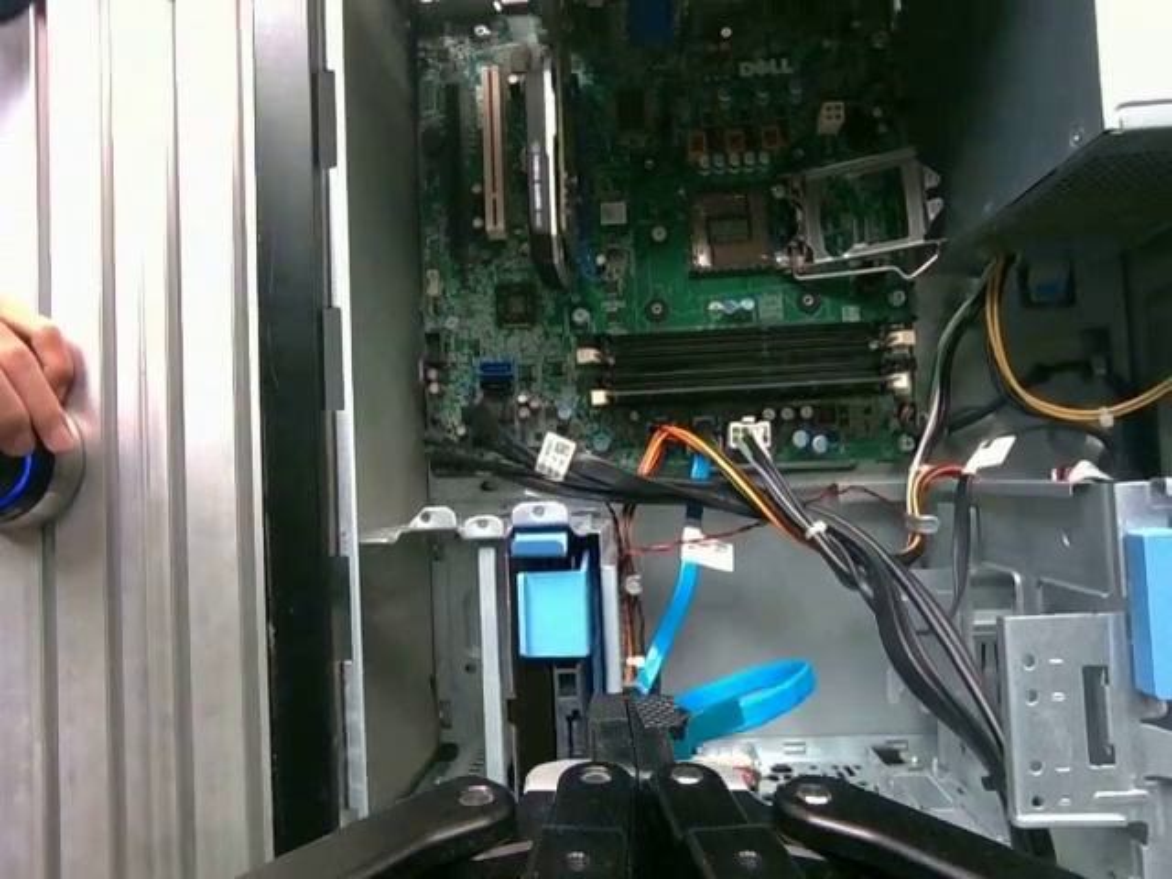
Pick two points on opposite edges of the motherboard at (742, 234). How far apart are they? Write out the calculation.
Actual size ≈ 24.4 cm
Endpoints: (423, 234), (925, 234)
Size in pixels = 925 − 423 = 502 px
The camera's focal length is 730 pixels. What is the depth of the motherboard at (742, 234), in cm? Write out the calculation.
Distance = focal length × actual size ÷ size in pixels = 730 × 24.4 ÷ 502 = 35.5 cm
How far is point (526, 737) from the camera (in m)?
0.229
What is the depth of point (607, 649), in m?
0.234
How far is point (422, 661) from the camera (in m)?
0.354
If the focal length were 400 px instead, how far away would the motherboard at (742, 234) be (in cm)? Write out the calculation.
Distance = focal length × actual size ÷ size in pixels = 400 × 24.4 ÷ 502 = 19.4 cm
